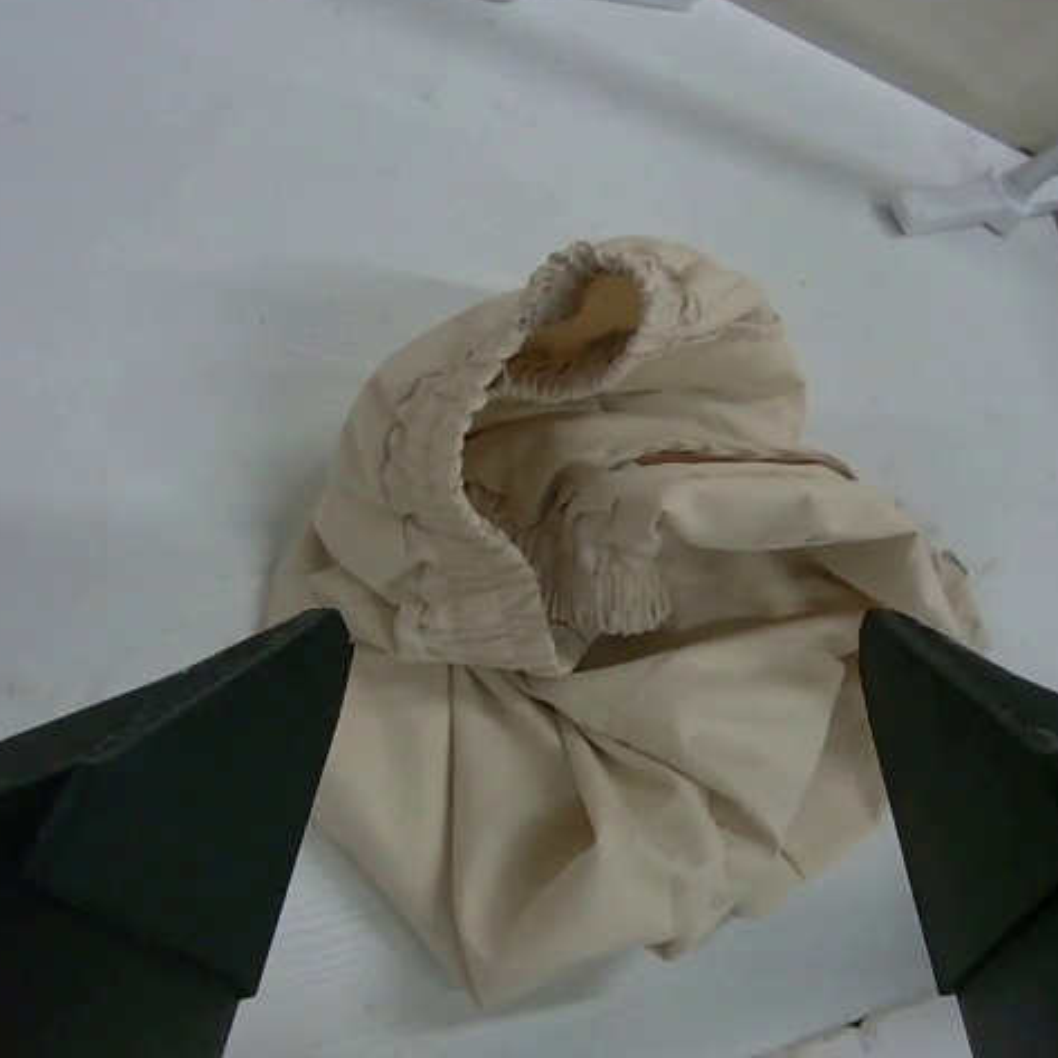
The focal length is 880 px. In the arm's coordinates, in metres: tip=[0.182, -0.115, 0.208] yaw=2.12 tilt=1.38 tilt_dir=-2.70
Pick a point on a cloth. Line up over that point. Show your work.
Cloth: pixel (587, 555)
Where the gripper would land: (348, 793)
Offset right in the picture ≈ 0.048 m
Offset up in the picture ≈ 0.069 m
Picture right, in the arm's axes = (cos(yaw), sin(yaw)) = (cos(2.12), sin(2.12)) = (-0.522, 0.853)
Picture up, in the arm's axes = (-sin(yaw), cos(yaw)) = (-0.853, -0.522)
Move = offset right · picture right + offset up · picture up = 0.048 · (-0.522, 0.853) + 0.069 · (-0.853, -0.522) = (-0.084, 0.005) m
Goal = tip + move = (0.182, -0.115) + (-0.084, 0.005) = (0.098, -0.110) m
Distance to move = √((-0.084)² + 0.005²) = 0.084 m
Already lined up (within 0.02 m)? 0.084 ≥ 0.02, so no
